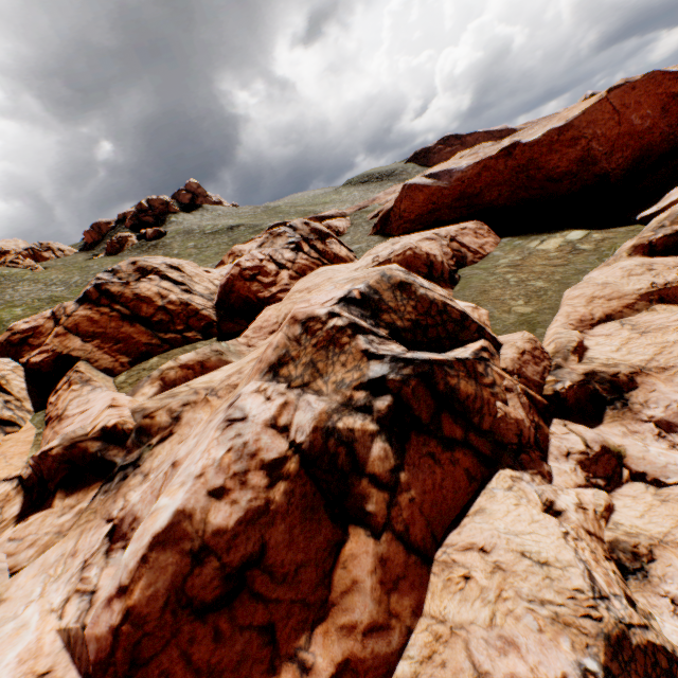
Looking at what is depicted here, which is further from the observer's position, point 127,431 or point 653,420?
point 127,431

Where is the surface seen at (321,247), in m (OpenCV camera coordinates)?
(-1.71, -8.96, 33.16)

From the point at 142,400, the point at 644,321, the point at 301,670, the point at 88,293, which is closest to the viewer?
the point at 301,670

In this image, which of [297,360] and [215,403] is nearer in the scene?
[297,360]

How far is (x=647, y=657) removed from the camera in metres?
5.65

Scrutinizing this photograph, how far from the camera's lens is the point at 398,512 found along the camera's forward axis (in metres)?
8.00

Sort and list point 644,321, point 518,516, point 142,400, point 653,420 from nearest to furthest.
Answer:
point 518,516 → point 653,420 → point 644,321 → point 142,400

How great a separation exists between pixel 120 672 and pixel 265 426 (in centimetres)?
512

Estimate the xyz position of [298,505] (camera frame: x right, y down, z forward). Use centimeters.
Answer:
(-95, 390, 793)

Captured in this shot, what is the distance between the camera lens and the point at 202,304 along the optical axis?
95.4ft

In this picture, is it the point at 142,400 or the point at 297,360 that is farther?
the point at 142,400

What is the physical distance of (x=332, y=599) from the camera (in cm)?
731

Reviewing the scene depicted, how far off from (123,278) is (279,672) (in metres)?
32.6

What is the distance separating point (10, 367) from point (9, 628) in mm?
21780

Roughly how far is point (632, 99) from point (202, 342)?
44249 mm

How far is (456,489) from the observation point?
8820 mm

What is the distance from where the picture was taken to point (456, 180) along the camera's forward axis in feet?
121

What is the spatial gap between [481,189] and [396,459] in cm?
3723

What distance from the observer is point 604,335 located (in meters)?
14.4

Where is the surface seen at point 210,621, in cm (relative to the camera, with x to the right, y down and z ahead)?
(-256, 562, 675)

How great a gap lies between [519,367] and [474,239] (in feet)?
68.5

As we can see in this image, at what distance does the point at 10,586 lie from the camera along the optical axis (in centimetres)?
1115

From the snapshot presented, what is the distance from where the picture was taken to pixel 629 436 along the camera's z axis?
10.8 metres
